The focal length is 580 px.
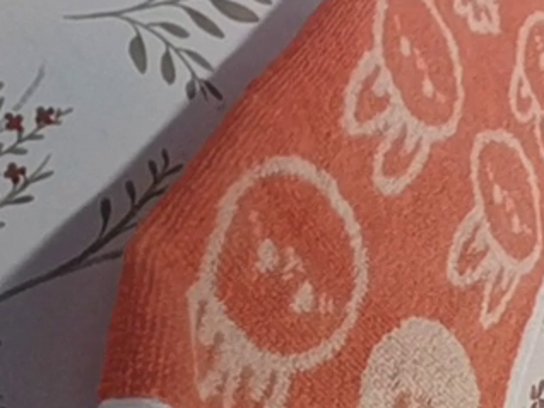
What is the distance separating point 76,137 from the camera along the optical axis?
11.3cm

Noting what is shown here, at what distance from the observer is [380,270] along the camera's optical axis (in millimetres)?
148

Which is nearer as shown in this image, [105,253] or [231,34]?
[105,253]

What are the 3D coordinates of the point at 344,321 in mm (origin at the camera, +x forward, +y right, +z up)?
(138, 18, -28)

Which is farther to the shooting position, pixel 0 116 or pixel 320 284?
pixel 320 284

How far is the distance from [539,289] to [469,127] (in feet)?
0.222

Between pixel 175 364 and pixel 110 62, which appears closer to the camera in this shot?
pixel 175 364

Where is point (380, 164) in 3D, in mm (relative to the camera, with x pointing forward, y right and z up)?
(151, 29, 10)

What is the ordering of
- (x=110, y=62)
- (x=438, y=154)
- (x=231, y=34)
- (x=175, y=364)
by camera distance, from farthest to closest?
(x=438, y=154) → (x=231, y=34) → (x=110, y=62) → (x=175, y=364)

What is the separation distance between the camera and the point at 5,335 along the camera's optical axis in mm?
99

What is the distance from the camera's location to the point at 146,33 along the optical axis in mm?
126

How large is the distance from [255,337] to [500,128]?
12.3 cm

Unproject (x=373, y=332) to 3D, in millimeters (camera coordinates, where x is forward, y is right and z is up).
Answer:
(144, 26, -32)

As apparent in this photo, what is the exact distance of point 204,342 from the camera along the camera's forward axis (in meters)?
0.113

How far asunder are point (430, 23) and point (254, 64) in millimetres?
67

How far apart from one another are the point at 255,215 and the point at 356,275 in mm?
34

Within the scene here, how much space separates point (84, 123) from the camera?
114 mm

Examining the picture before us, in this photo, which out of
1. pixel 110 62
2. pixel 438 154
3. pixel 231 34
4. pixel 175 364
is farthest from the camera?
pixel 438 154

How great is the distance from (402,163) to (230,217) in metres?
0.060

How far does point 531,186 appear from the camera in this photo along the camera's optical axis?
20.3 cm

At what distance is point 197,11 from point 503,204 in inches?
4.68

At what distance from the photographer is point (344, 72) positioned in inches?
5.64

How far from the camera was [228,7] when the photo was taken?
0.140 metres
